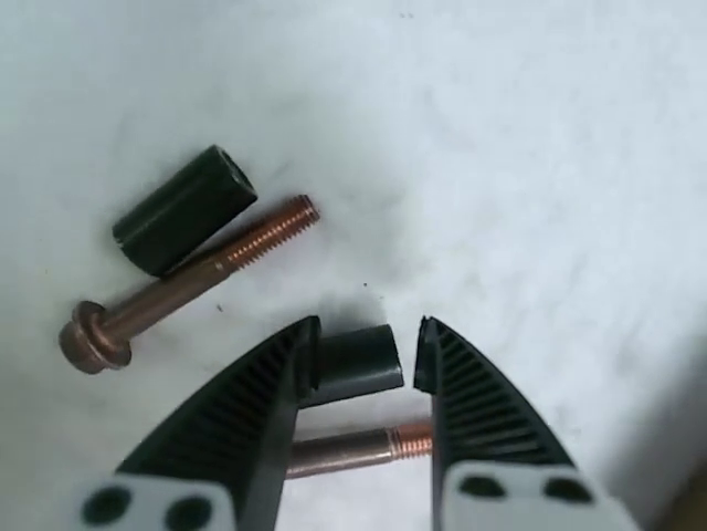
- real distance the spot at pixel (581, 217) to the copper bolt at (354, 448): 9 centimeters.
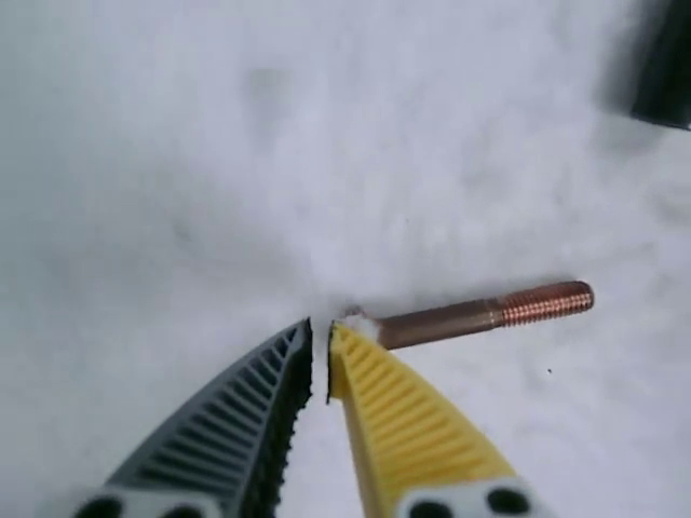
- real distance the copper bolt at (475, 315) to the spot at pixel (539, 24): 8 centimeters.
